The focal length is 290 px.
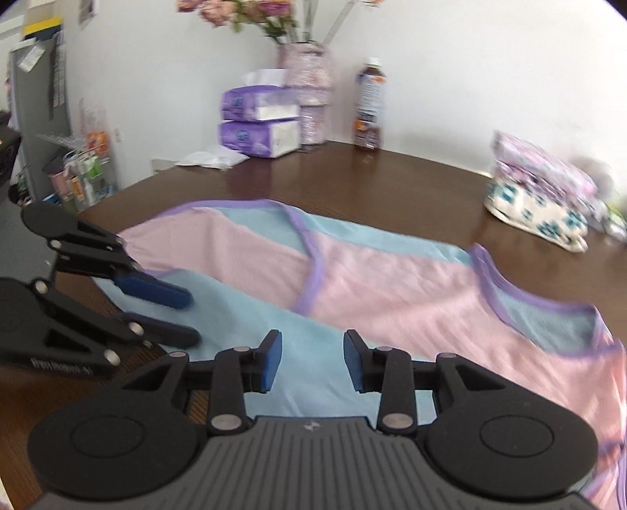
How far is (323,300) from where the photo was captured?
22.2cm

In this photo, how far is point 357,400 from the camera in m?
0.15

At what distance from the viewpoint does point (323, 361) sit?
0.576ft

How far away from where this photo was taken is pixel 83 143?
1.29 meters

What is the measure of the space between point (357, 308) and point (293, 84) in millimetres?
519

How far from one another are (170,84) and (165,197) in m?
0.83

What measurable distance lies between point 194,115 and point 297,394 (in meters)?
1.05

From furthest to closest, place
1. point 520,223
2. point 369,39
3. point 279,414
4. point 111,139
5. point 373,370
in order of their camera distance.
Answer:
point 111,139 → point 369,39 → point 520,223 → point 279,414 → point 373,370

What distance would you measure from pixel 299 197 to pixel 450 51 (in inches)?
18.32

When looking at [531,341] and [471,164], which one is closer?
[531,341]

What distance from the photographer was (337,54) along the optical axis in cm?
55.6

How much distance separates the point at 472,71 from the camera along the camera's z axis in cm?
43.7

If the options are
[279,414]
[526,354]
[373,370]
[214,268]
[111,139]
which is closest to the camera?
[373,370]

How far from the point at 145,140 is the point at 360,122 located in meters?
1.10

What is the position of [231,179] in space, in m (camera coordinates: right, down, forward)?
(-0.134, -0.141, 0.449)

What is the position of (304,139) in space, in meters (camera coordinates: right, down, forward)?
(-0.021, -0.279, 0.610)

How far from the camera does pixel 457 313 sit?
208 mm

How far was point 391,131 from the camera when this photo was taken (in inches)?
23.83

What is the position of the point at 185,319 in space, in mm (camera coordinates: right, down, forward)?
(-95, 40, 200)

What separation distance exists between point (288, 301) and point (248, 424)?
0.553 feet

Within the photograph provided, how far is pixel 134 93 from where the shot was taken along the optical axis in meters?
1.01

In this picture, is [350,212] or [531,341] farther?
[350,212]

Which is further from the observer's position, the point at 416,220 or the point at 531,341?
the point at 416,220
